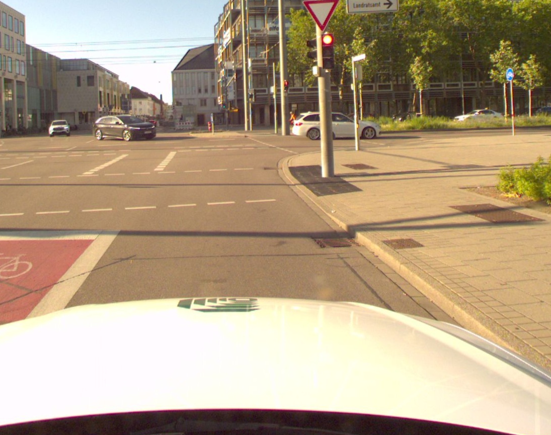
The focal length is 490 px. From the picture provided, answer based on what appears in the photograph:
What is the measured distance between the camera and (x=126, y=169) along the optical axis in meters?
13.3

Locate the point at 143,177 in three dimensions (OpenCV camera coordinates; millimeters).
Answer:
(-3250, -931, 11644)

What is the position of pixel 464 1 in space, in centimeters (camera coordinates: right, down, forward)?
(2165, -2446, 5568)

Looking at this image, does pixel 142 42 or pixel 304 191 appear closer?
pixel 304 191

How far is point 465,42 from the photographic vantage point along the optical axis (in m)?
60.9

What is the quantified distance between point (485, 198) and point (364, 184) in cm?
242

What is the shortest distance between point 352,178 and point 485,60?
56088 mm

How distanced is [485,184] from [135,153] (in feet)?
45.6

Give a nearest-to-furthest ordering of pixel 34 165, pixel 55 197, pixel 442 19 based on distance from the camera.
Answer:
1. pixel 55 197
2. pixel 34 165
3. pixel 442 19

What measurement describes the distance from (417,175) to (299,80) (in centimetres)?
5820

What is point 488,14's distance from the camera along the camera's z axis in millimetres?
56423

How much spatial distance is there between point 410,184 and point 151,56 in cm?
2682

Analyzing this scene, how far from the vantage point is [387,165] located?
43.8 ft

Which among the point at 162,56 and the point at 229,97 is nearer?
the point at 162,56

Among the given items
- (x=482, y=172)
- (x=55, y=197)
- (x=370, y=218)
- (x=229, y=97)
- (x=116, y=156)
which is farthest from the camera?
(x=229, y=97)

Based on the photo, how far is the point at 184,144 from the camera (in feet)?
77.3

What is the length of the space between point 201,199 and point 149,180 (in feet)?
9.70

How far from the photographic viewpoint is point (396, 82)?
238 ft

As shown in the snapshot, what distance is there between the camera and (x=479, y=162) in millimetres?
13214

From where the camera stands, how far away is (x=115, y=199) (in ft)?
28.3

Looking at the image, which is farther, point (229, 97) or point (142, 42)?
point (229, 97)

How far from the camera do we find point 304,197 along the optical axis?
898cm

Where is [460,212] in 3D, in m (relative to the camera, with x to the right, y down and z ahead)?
(2.47, -0.12, 7.20)
